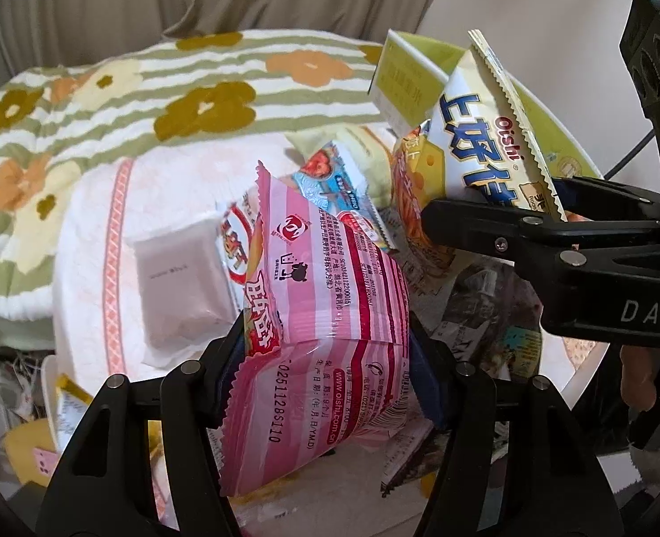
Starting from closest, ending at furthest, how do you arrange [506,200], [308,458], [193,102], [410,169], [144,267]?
[308,458]
[506,200]
[410,169]
[144,267]
[193,102]

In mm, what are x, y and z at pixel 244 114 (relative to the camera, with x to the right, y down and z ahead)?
(-209, -368, 567)

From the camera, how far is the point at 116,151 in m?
0.430

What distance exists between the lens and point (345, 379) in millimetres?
79

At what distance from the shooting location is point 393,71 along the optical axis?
0.932 ft

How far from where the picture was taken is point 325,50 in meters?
0.804

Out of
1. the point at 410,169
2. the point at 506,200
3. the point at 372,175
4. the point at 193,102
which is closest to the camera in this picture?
the point at 506,200

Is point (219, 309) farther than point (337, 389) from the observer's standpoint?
Yes

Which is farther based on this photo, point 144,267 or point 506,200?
point 144,267

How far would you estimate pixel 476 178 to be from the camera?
0.110 meters

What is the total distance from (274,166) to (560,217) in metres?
0.259

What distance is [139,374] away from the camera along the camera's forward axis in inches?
6.30

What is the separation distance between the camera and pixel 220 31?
0.770 m

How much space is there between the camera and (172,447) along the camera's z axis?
4.5 cm

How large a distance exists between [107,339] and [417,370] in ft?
0.728

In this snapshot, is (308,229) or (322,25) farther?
(322,25)

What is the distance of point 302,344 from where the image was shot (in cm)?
7.6

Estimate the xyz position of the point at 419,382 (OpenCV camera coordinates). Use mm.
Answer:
(31, 40, 86)

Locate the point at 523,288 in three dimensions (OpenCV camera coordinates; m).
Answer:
(0.155, 0.020, 0.181)

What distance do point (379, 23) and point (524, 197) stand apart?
1.429 m

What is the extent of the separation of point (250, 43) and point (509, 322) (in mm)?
1123

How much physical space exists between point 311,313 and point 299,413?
0.102 feet

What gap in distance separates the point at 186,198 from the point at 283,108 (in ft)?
1.671
